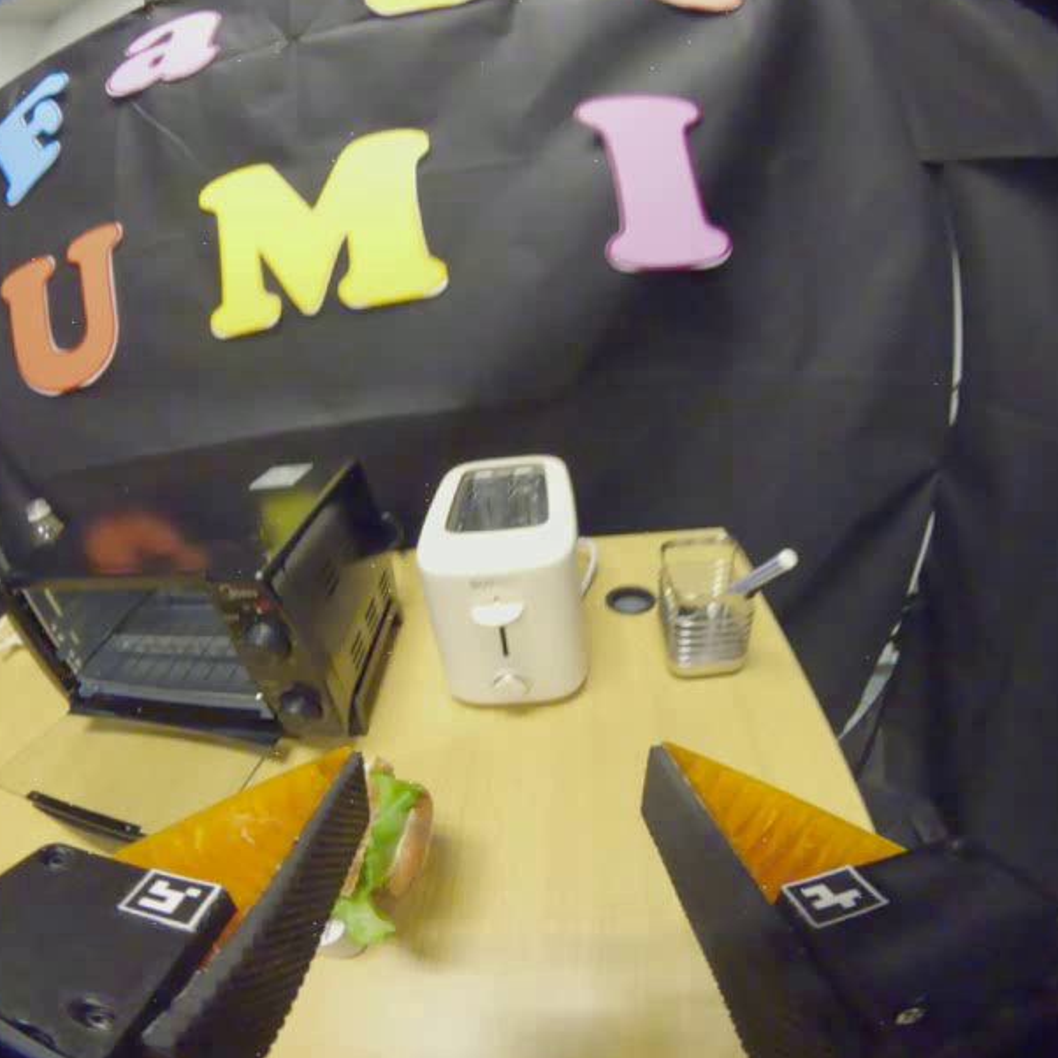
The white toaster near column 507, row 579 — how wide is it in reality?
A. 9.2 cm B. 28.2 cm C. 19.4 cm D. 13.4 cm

D

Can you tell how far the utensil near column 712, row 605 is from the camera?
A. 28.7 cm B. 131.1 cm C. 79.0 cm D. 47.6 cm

D

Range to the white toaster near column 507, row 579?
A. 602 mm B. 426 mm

B

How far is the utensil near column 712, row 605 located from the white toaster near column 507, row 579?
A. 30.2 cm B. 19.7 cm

B

